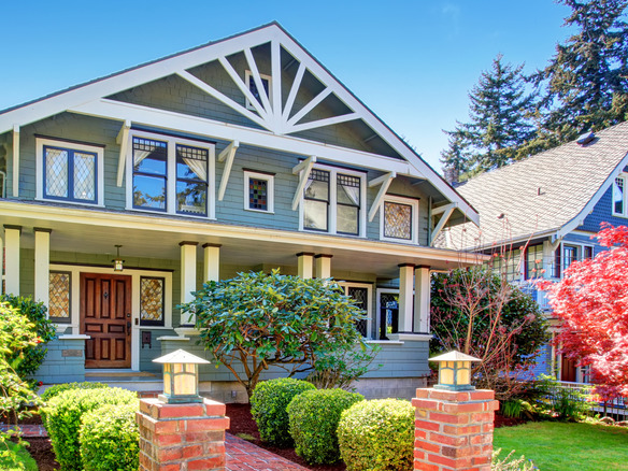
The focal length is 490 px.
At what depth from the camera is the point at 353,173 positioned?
493 inches

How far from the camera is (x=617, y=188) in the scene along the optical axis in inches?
696

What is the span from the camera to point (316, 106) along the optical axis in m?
12.3

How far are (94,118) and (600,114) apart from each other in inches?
1059

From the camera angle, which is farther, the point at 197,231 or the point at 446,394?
the point at 197,231

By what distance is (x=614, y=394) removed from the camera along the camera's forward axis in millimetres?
9728

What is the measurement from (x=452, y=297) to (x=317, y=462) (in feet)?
25.7

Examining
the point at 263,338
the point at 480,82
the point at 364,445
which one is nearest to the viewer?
the point at 364,445

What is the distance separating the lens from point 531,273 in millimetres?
15704

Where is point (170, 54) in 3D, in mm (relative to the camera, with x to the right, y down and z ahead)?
(-2870, -3620, 9581)

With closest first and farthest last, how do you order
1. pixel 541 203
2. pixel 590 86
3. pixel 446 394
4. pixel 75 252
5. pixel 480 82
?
pixel 446 394
pixel 75 252
pixel 541 203
pixel 590 86
pixel 480 82

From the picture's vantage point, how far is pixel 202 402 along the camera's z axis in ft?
10.2

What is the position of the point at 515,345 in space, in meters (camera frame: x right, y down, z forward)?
(4.36, 2.40, 11.08)

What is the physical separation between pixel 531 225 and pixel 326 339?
1092 centimetres

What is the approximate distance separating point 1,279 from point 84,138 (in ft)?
10.3

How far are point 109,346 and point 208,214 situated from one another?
365 cm

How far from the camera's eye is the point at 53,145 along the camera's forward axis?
908cm

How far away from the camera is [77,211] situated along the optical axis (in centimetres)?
771

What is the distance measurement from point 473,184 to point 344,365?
1558 cm

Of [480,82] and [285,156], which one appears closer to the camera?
[285,156]

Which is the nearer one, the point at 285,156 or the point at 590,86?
the point at 285,156

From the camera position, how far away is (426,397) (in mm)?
4115

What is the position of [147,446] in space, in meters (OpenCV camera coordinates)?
(-1.06, 1.35, 3.05)
